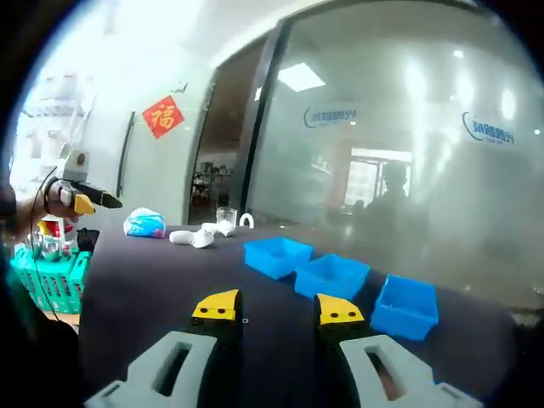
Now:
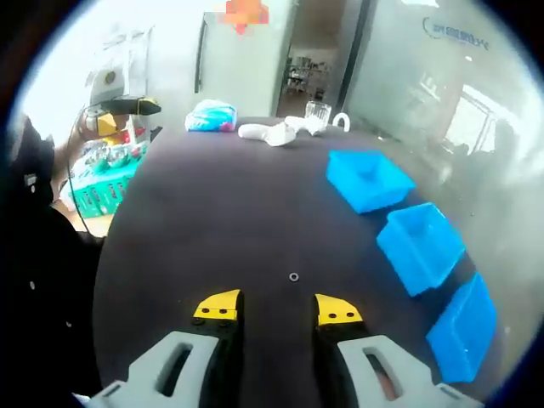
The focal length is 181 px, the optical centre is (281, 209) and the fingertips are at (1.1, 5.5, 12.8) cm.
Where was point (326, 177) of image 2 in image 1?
[246, 263]
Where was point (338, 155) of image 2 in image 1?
[251, 245]
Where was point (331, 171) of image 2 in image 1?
[248, 257]
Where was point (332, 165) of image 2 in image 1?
[248, 253]
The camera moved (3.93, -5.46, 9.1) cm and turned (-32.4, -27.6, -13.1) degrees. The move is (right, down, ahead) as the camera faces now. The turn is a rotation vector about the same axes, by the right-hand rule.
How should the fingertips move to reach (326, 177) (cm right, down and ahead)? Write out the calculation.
Same point in image 1: (246, 263)
Lens distortion: too large to triangulate
Depth ~ 33.9 cm
Right of the camera ~ 8.7 cm
Down from the camera ~ -6.3 cm
From the fingertips = (right, down, depth) - fingertips = (8.7, -6.3, 33.9) - (1.1, 5.5, 12.8) = (7.6, -11.8, 21.1) cm
Would closing now pinch that exact spot? no
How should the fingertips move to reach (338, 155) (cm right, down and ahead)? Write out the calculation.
Same point in image 1: (251, 245)
Lens distortion: too large to triangulate
Depth ~ 31.8 cm
Right of the camera ~ 10.7 cm
Down from the camera ~ -10.1 cm
From the fingertips = (right, down, depth) - fingertips = (10.7, -10.1, 31.8) - (1.1, 5.5, 12.8) = (9.6, -15.6, 19.0) cm
Would closing now pinch that exact spot? no
